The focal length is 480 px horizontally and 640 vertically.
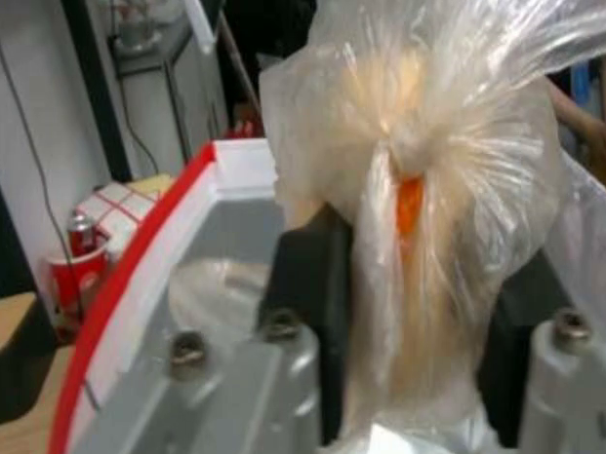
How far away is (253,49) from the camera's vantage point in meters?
2.479

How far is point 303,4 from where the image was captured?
1847 millimetres

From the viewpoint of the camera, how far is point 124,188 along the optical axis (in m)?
1.262

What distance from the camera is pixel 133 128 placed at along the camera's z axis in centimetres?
163.7

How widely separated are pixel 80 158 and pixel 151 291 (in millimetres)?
1067

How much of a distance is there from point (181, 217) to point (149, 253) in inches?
1.33

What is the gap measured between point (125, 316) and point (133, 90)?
4.905 feet

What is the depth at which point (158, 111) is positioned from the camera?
1661 mm

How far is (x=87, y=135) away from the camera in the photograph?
1.236m

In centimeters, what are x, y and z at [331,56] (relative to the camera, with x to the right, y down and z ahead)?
(0.7, -3.2, 11.7)

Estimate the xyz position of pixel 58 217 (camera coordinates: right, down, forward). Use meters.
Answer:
(-0.532, -0.016, 1.101)

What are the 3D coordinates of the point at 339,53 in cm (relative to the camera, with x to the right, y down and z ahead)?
(0.9, -3.2, 11.5)

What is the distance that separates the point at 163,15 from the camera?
1.912 m

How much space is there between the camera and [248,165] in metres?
0.320

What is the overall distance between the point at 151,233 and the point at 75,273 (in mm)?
874

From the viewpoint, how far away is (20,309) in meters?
0.655
